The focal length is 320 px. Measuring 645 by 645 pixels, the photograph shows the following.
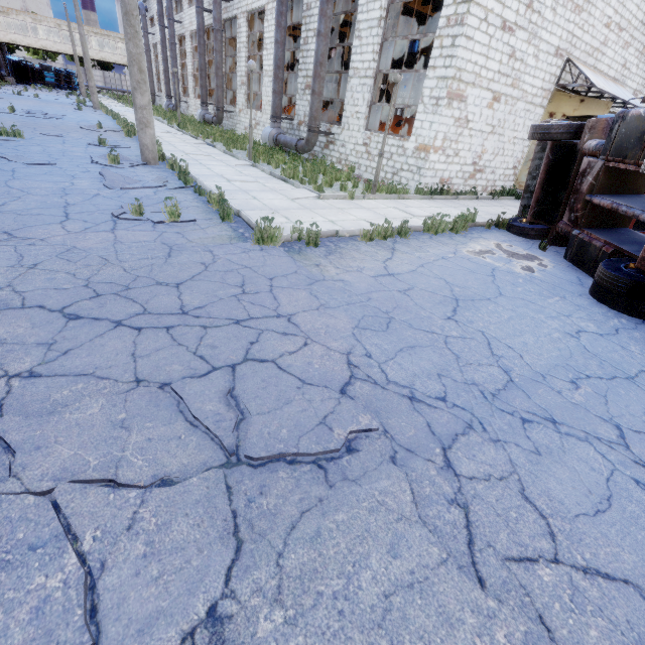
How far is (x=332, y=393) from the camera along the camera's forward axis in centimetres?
281

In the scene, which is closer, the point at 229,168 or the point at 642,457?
the point at 642,457

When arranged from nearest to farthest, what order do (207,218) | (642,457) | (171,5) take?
(642,457), (207,218), (171,5)

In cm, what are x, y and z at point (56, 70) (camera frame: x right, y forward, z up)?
(-4122, 5006, 3919)

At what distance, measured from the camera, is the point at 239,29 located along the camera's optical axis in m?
21.5

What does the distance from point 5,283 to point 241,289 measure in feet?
8.41

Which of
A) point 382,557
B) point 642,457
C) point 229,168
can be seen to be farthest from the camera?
point 229,168

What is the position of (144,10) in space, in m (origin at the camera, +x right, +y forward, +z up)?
(-20.98, 38.03, 36.78)

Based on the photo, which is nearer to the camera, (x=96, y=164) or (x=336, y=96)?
(x=96, y=164)

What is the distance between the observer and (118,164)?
31.9 ft

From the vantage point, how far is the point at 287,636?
1492 millimetres

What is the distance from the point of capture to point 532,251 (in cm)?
785

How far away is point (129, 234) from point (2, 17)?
6467cm

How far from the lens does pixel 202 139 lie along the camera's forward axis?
1741cm

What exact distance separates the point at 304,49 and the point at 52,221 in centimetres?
1666

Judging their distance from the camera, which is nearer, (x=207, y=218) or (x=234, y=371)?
(x=234, y=371)

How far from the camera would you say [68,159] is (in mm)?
9367

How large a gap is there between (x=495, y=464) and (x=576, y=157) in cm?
849

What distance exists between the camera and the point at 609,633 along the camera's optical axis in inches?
66.1

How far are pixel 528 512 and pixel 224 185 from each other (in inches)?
384

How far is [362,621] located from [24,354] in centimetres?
322

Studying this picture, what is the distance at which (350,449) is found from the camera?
240cm

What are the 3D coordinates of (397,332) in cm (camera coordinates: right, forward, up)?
(90, 389, -12)
